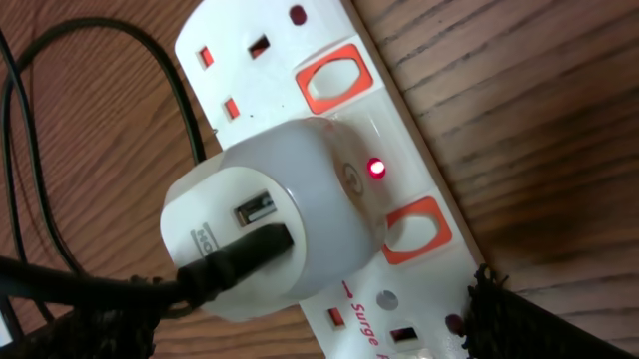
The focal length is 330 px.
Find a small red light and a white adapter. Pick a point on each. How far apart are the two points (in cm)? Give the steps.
Small red light: pixel (375, 165), depth ≈ 10.2 cm
White adapter: pixel (283, 179), depth ≈ 7.7 cm
Offset in the image plane ≈ 2.7 cm
Depth offset = 10.2 − 7.7 = 2.5 cm
Total distance = √(offset in the image plane² + depth offset²) = √(2.7² + 2.5²) = 3.7 cm
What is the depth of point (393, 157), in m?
0.101
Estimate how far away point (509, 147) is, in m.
0.106
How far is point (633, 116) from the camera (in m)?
0.091
